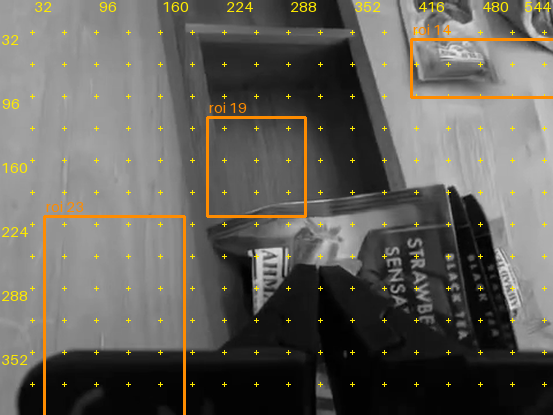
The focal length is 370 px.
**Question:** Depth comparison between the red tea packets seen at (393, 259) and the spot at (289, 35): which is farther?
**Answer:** the spot at (289, 35)

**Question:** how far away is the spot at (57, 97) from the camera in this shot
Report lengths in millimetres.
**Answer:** ~163 mm

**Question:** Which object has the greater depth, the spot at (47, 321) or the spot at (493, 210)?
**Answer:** the spot at (493, 210)

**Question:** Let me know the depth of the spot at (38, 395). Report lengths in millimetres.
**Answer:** ~35 mm

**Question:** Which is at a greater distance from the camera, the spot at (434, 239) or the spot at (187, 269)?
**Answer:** the spot at (187, 269)

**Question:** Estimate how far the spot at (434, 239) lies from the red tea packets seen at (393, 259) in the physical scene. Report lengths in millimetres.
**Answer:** ~14 mm

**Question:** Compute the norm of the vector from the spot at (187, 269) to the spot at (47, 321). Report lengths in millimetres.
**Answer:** ~56 mm

